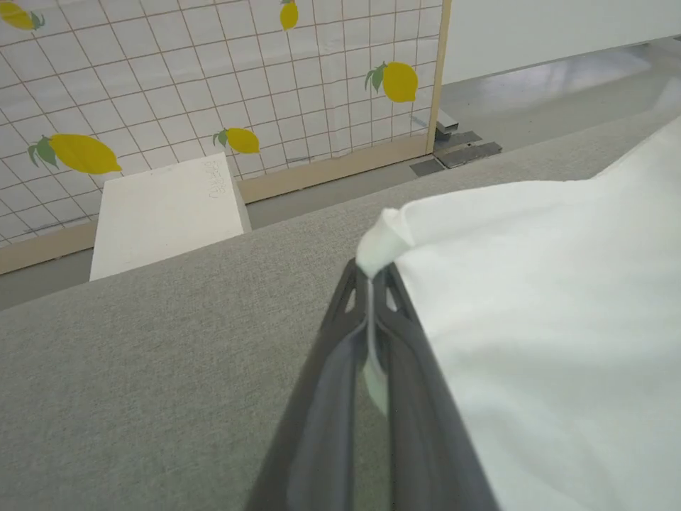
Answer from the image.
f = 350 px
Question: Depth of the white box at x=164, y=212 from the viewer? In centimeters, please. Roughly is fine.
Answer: Estimated at 58 cm.

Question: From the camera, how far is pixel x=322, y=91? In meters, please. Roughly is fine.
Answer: 0.66 m or so.

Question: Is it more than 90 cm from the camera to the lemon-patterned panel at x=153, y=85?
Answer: No.

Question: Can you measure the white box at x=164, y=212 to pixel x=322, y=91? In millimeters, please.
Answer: About 359 mm.

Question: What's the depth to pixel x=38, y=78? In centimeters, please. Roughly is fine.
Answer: The camera is 50 cm from pixel x=38, y=78.

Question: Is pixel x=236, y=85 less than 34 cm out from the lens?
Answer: No.

